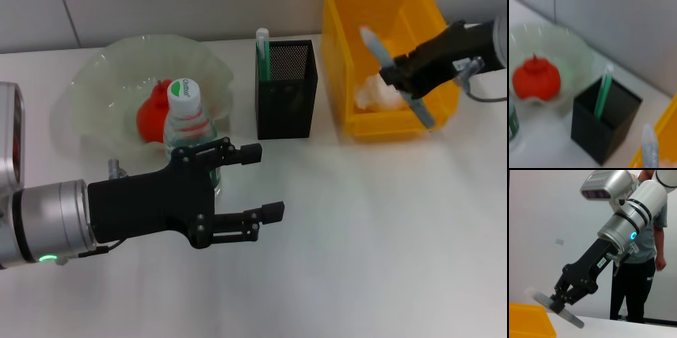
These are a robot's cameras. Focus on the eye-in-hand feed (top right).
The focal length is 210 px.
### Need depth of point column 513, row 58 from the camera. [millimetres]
460 mm

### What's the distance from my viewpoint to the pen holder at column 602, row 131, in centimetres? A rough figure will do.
28 cm

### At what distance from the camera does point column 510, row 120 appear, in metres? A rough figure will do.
0.30 m

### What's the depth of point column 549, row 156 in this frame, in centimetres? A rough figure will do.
35 cm

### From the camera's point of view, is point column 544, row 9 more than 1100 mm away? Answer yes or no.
no

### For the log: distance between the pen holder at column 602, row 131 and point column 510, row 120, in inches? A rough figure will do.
5 in

